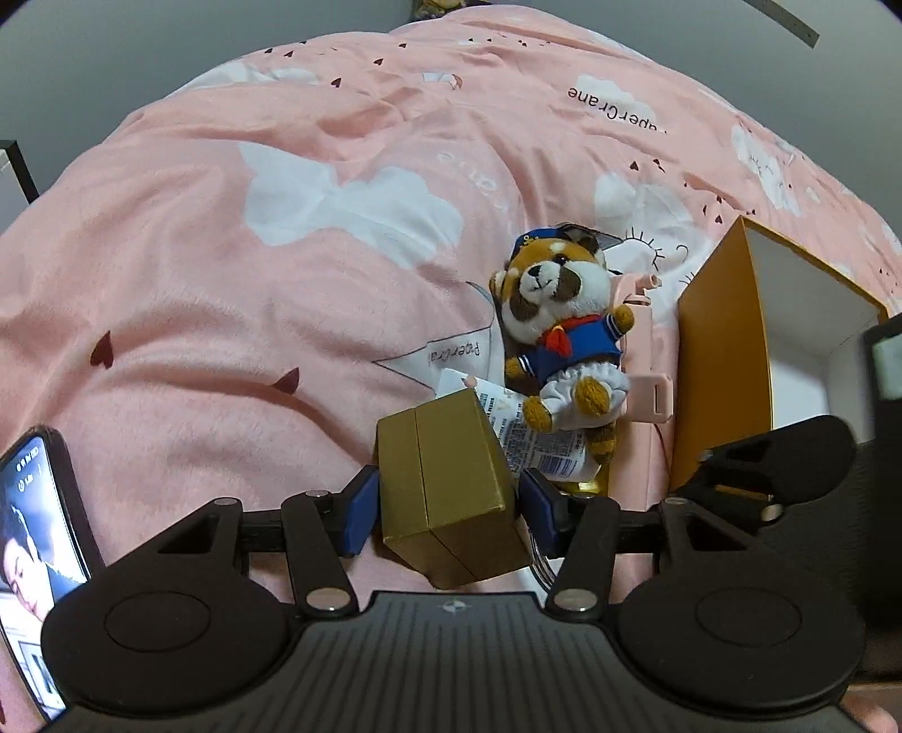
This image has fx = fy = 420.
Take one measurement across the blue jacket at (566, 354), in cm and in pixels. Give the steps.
True size ≈ 6.0 cm
Edges: (524, 369), (620, 337)
Apparent size = sqrt((620 - 524)^2 + (369 - 337)^2) = 101 px
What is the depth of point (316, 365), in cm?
15.2
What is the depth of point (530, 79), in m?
0.515
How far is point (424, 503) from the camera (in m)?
0.136
